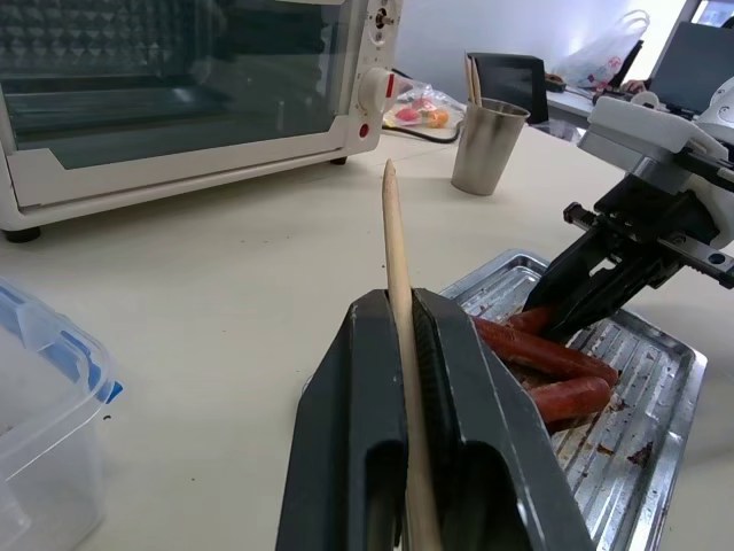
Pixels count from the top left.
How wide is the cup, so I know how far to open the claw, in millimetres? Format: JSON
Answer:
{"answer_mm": 55}
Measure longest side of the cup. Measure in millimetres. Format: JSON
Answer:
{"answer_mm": 105}
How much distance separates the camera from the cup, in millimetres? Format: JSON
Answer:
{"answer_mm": 464}
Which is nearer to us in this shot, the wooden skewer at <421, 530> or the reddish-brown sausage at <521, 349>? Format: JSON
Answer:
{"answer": "wooden skewer"}
